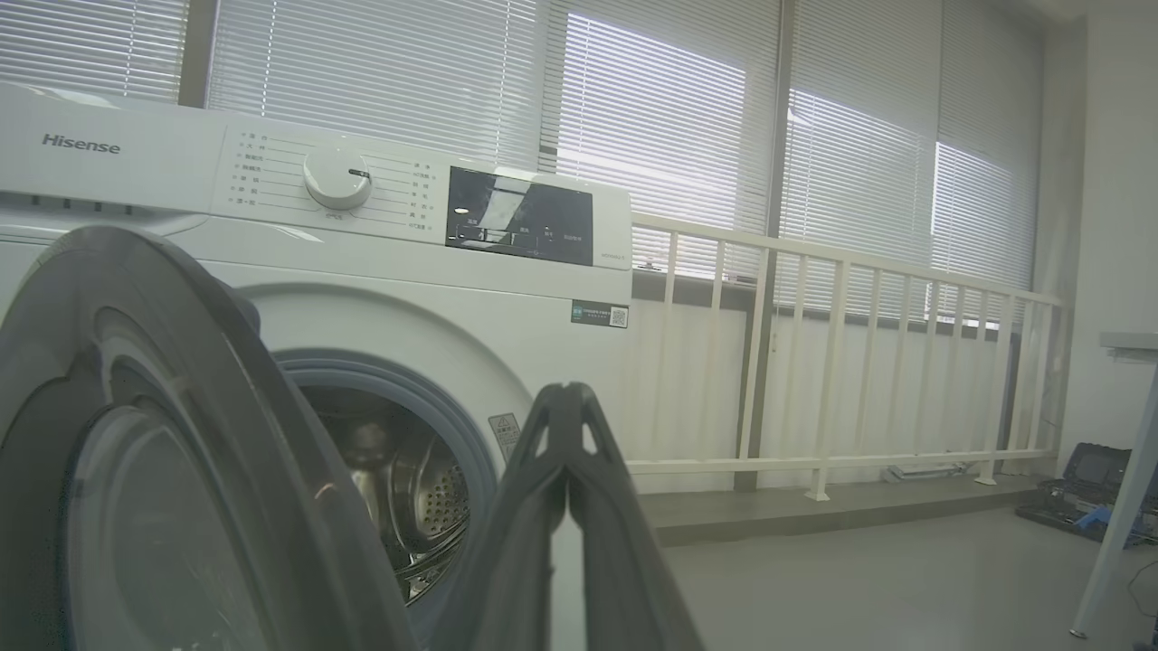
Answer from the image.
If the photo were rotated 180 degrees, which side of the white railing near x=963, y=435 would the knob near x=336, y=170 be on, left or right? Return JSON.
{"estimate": "right"}

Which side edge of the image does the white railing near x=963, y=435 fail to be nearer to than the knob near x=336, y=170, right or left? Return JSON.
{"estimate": "left"}

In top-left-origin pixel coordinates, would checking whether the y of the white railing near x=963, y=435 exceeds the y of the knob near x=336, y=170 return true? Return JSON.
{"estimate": "yes"}

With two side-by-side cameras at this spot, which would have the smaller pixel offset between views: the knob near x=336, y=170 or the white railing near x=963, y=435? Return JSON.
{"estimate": "the white railing"}

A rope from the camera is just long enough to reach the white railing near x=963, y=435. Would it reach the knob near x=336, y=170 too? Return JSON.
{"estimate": "yes"}

